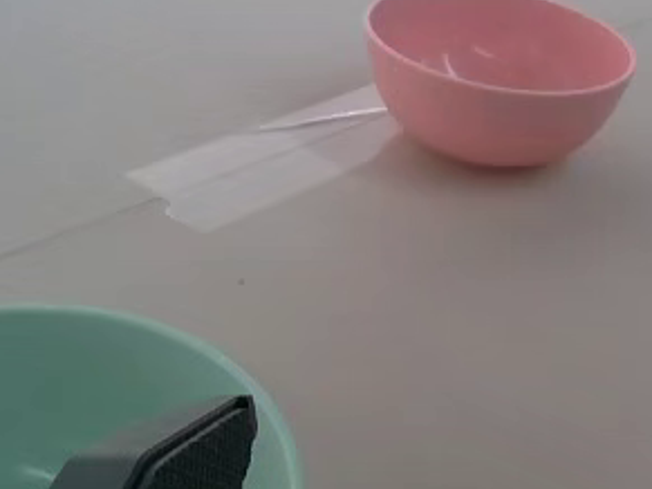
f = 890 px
the surface at (222, 241) observed depth = 14.6 in.
the surface at (608, 384) range from camera = 11.9 in.
farther from viewpoint the surface at (209, 420) vs the surface at (494, 281) = The surface at (494, 281).
direct distance the surface at (209, 312)–the surface at (209, 420) = 9.4 in.
nearer the camera, the surface at (209, 312) or the surface at (473, 198) = The surface at (209, 312).
